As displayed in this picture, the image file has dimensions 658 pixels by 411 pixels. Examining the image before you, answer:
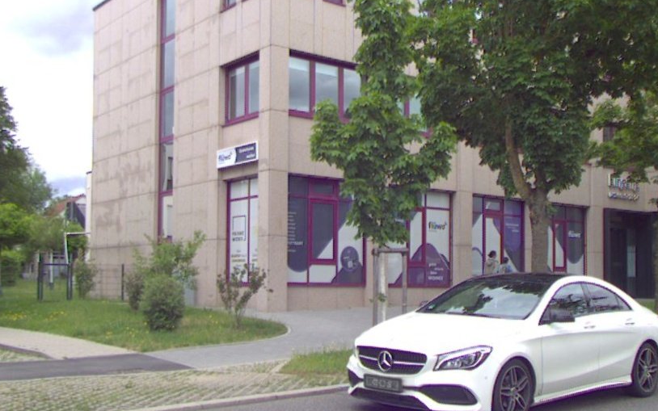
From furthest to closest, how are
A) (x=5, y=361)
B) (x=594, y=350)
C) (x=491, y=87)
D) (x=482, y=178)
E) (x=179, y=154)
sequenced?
(x=482, y=178) → (x=179, y=154) → (x=491, y=87) → (x=5, y=361) → (x=594, y=350)

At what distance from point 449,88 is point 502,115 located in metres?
1.76

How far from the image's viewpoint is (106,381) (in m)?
10.3

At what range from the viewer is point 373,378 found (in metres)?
8.18

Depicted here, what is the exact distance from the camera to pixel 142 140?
27401 mm

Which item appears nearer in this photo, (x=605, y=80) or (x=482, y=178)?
(x=605, y=80)

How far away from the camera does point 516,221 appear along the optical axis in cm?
2842

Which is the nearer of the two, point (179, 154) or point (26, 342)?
point (26, 342)

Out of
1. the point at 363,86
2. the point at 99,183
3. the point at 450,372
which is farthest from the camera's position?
the point at 99,183

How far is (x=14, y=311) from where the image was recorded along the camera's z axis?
22.7 m

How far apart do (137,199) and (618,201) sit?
1838cm

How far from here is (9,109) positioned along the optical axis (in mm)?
56024

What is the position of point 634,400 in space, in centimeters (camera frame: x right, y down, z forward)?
(338, 209, 907)

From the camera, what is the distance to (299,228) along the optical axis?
22328 mm

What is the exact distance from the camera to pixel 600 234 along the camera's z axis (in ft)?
101

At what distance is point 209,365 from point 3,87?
50.5 meters

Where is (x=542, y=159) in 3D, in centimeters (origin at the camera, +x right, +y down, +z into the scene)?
(420, -86, 1629)

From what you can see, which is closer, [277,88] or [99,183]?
[277,88]

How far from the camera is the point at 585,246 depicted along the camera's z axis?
101 ft

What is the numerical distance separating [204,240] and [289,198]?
3313 millimetres

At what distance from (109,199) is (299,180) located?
33.0 feet

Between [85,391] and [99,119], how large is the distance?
22781mm

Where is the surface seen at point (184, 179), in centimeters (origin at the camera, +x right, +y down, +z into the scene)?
(-455, -79, 2501)
